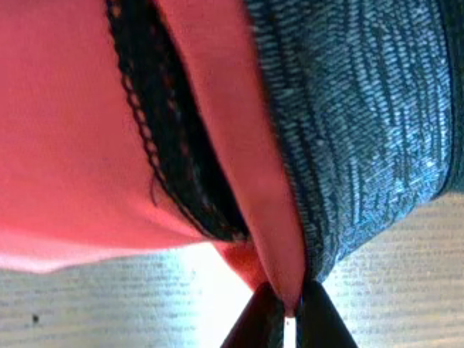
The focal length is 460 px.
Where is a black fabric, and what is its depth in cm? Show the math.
Position in the image: (188, 171)
Edges: (123, 76), (177, 55)
Apparent size = sqrt((177 - 123)^2 + (76 - 55)^2) = 58 px
True size ≈ 1.2 cm
Distance from the camera = focal length * true size / apparent size = 460 * 1.2 / 58 = 9.5 cm
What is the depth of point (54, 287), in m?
0.139
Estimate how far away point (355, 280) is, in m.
0.163
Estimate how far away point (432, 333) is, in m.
0.187
